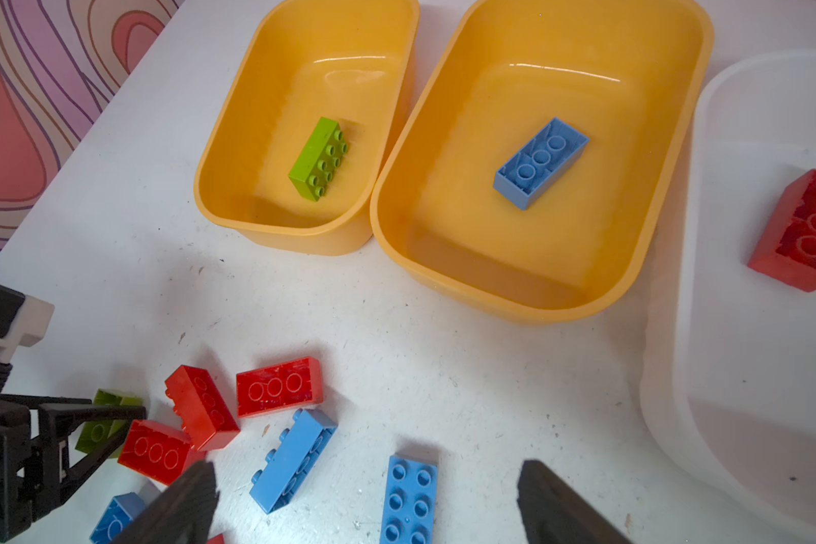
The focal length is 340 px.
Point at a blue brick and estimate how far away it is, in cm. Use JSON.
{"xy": [410, 486], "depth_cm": 22.0}
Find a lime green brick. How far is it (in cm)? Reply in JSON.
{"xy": [312, 174], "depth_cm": 30.4}
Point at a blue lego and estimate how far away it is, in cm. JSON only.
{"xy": [532, 169], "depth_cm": 25.7}
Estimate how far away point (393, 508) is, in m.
0.217
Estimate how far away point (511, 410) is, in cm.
23.5
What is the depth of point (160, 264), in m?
0.362
